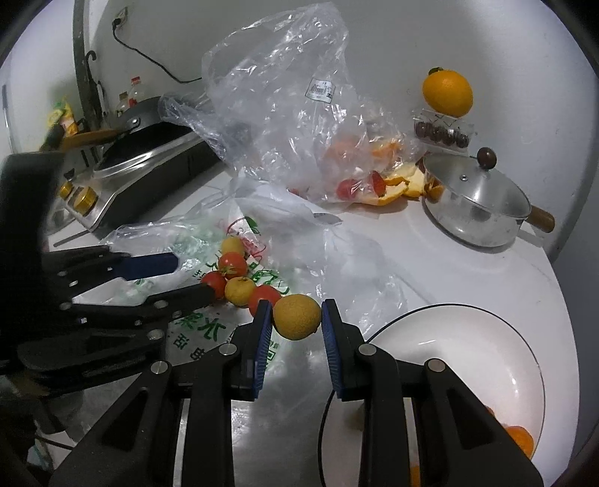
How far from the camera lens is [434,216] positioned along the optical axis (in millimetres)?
253

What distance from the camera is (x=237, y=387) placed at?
0.062 m

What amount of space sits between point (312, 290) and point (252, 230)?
8.0cm

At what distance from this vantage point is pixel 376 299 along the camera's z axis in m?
0.176

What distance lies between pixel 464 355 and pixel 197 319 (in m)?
0.225

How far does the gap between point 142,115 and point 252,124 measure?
31.2cm

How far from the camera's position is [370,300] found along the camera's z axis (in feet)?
0.582

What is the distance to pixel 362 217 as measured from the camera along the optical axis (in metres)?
0.276

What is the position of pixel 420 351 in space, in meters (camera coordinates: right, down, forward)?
(0.092, 0.078, 0.138)

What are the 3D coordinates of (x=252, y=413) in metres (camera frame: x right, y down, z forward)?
(-0.030, 0.114, 0.125)

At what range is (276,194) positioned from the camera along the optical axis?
21.9 centimetres

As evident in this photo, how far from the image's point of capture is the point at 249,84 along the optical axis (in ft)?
0.718

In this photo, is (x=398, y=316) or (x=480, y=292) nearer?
(x=398, y=316)

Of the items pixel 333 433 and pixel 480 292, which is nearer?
pixel 333 433

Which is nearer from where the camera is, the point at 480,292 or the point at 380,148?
the point at 480,292

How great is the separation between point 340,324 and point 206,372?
2.29 inches

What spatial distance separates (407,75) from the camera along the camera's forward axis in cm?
35.1

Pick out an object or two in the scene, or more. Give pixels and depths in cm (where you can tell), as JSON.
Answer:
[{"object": "white plate", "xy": [524, 360]}, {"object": "small yellow fruit", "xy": [297, 317], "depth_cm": 10.7}]
